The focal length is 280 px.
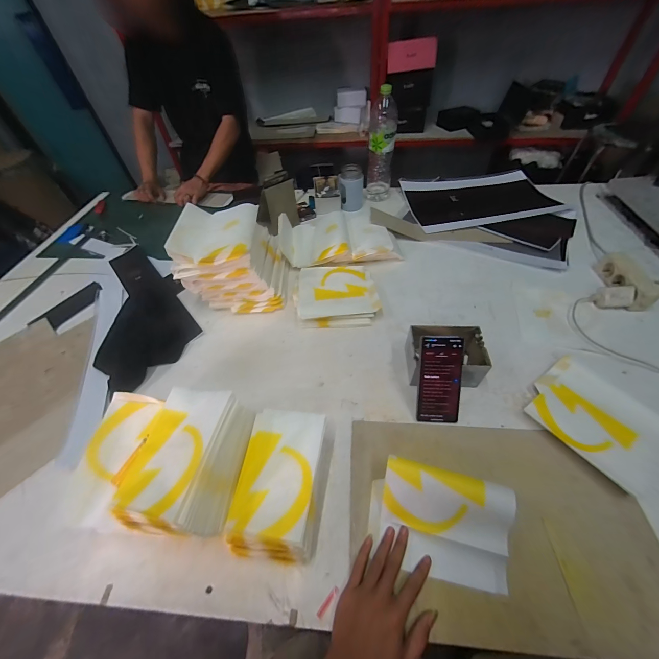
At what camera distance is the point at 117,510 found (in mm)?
367

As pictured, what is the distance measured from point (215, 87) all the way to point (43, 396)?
113.4 centimetres

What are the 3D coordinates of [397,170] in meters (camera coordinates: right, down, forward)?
(0.364, -0.852, 1.529)

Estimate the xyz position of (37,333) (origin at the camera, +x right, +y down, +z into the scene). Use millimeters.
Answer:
(-752, 11, 733)

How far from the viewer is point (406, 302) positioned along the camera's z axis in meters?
0.72

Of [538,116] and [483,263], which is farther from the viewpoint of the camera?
[538,116]

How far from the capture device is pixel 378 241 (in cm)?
81.5

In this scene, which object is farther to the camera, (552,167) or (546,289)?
(552,167)

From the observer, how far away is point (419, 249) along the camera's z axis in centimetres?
84.8

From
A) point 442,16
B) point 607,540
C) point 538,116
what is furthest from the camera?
point 538,116

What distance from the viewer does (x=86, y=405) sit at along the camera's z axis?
1.874 feet

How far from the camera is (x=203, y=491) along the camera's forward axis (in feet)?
1.25

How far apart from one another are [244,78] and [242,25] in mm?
212

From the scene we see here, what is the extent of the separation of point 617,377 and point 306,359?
24.76 inches

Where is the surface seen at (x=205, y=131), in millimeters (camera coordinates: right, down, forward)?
(-513, -816, 1174)

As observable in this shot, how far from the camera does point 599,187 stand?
3.266 ft

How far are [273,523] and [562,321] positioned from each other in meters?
0.73

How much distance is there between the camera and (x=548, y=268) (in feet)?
2.45

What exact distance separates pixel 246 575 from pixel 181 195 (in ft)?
3.83

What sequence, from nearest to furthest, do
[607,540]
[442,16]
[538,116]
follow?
[607,540]
[442,16]
[538,116]

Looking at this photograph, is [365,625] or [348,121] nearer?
[365,625]

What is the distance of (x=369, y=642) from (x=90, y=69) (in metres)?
2.86

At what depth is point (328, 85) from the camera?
1.68 meters
